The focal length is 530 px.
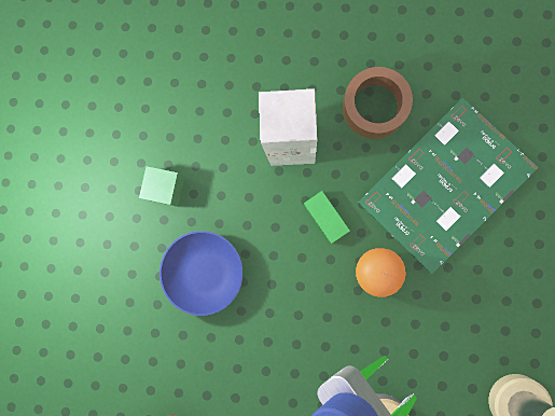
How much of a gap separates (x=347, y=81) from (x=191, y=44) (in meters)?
0.277

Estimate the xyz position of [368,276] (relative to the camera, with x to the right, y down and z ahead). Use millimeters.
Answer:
(138, 105, 817)

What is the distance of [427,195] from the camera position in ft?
2.865

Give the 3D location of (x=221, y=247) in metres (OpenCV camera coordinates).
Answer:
(-0.093, 0.065, 0.883)

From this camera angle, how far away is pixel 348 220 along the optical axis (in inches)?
34.99

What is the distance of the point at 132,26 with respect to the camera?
93.2 cm

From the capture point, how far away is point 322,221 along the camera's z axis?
870 mm

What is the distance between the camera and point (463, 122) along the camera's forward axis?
34.57 inches

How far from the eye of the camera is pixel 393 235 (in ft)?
2.861

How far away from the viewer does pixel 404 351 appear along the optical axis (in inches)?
34.23

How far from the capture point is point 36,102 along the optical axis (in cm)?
93.2

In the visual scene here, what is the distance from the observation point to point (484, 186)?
86.9 centimetres

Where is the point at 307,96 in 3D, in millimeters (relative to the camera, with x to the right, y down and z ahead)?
(39, -146, 698)
